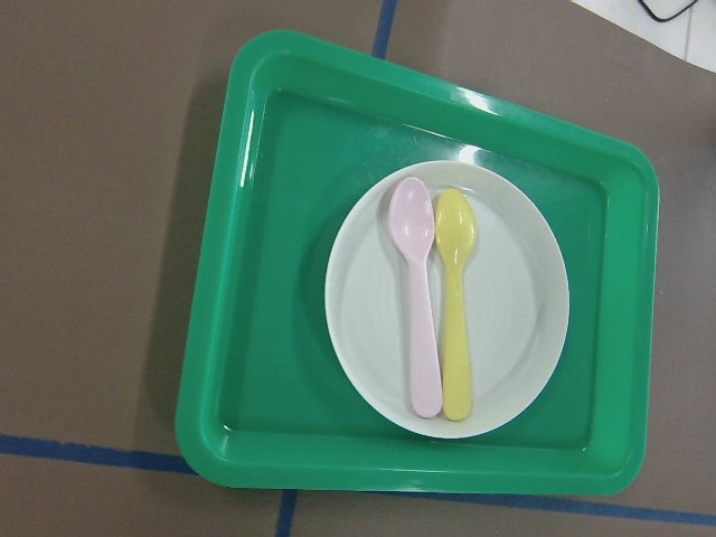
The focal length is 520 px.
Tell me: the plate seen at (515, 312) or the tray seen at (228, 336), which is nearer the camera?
The tray is closer to the camera.
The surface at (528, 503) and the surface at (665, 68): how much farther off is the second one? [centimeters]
The surface at (665, 68) is farther by 8.6 centimeters.
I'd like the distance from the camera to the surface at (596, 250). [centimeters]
Maybe 41.9 centimeters.
